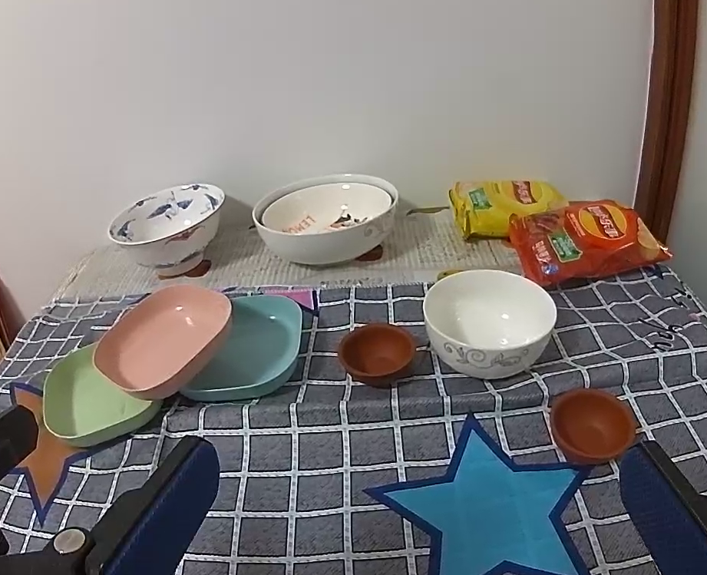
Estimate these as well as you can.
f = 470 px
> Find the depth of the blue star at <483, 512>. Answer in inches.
12.0 in.
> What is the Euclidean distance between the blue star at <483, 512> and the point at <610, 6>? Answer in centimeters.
70.7 cm.
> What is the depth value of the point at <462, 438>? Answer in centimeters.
36.5 cm.
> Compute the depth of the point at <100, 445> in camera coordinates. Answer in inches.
15.3 in.
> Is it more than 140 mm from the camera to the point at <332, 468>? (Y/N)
Y.
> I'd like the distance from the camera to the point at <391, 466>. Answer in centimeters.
35.1 cm.
